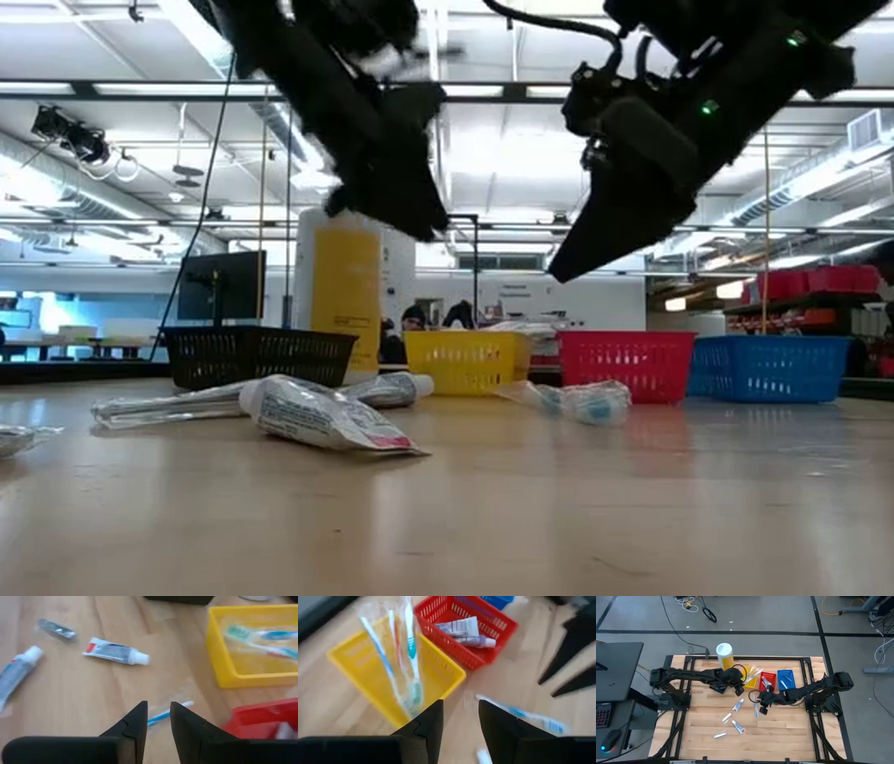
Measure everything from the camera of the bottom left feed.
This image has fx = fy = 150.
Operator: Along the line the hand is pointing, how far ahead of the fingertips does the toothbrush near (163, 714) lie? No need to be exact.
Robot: 3 inches.
